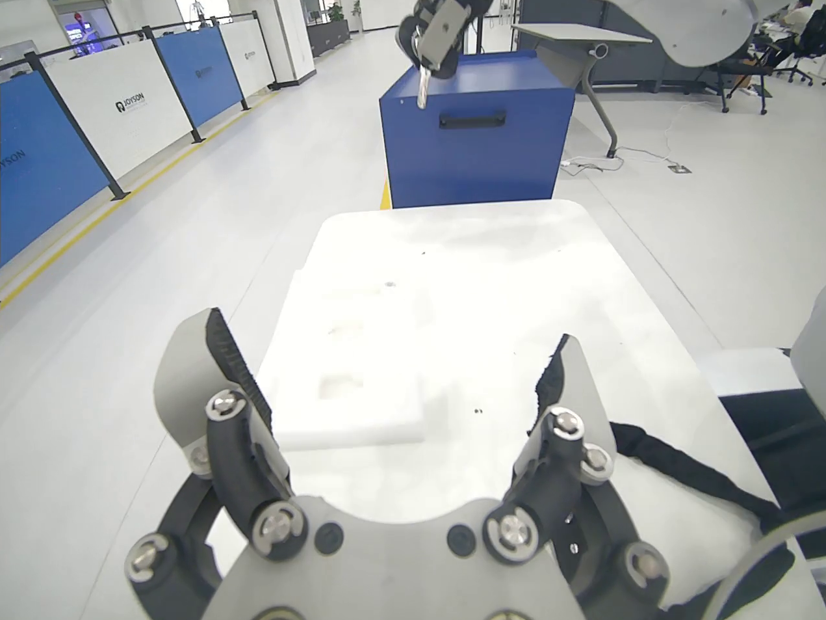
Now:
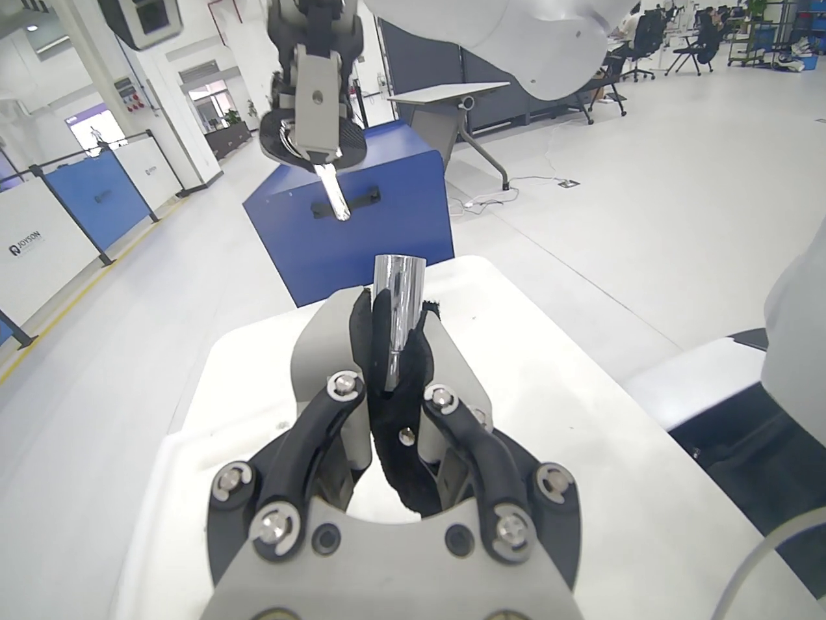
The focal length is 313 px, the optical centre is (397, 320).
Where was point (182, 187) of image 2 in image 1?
[275, 79]
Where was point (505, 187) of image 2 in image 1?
[610, 154]
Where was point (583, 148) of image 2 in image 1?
[708, 134]
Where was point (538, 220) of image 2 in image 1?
[633, 198]
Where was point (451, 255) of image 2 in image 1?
[549, 197]
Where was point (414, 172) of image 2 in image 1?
[544, 106]
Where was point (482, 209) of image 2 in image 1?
[578, 171]
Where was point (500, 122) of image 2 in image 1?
[626, 82]
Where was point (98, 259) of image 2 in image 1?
[190, 134]
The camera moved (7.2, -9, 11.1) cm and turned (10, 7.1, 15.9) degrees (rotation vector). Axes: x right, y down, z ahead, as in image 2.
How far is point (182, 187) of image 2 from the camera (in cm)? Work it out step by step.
Match in image 1: (275, 79)
Lens distortion: too large to triangulate
Depth ≈ 533.7 cm
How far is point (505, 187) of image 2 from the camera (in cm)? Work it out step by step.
Match in image 1: (610, 154)
Lens distortion: too large to triangulate
Depth ≈ 244.9 cm
